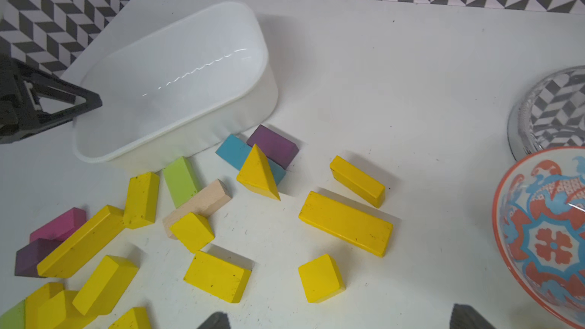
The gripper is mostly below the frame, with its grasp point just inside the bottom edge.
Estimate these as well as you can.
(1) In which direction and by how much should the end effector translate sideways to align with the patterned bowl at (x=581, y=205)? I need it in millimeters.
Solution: 210 mm to the right, more or less.
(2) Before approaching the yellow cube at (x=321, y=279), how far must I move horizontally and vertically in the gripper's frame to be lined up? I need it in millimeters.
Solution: You'd move 4 mm to the left and 88 mm down.
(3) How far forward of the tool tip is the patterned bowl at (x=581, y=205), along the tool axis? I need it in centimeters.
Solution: 12 cm.
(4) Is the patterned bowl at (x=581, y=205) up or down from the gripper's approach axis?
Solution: The gripper should go down.
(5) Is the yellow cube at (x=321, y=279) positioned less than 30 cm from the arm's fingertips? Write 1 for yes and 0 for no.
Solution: 1
